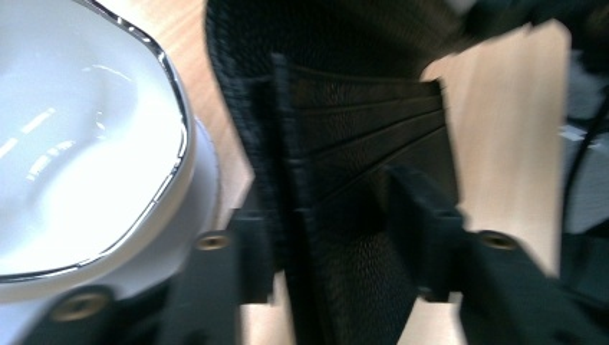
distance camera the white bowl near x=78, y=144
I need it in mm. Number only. 195
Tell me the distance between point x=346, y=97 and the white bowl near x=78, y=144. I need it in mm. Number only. 184
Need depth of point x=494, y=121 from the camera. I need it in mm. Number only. 272
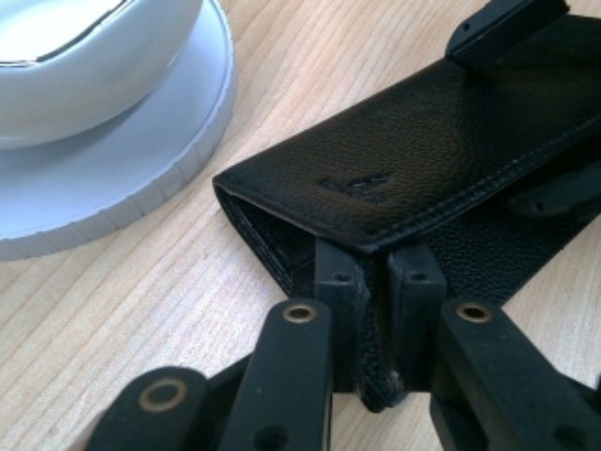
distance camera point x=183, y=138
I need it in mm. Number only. 159
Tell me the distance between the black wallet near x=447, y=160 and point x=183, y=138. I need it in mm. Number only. 100
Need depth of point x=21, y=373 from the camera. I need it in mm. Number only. 133
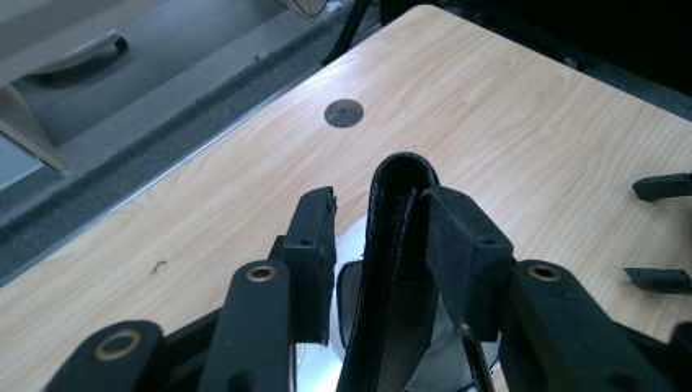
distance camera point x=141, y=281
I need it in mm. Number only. 352
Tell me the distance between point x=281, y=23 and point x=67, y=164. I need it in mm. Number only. 1005
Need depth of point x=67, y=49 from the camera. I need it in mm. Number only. 1016
